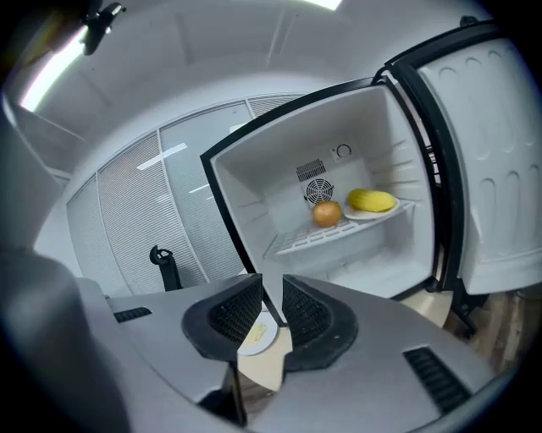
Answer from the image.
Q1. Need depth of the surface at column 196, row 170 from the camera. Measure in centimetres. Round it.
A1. The surface at column 196, row 170 is at a depth of 113 cm.

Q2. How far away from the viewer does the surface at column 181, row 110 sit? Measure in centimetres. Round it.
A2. The z-distance from the camera to the surface at column 181, row 110 is 107 cm.

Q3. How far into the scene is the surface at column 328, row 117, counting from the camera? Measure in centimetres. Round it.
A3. From where the picture was taken, the surface at column 328, row 117 is about 21 cm away.

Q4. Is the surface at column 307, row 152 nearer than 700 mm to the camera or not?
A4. yep

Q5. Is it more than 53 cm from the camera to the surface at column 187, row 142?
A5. yep

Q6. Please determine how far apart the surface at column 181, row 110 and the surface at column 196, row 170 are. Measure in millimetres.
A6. As the crow flies, the surface at column 181, row 110 to the surface at column 196, row 170 is 865 mm.

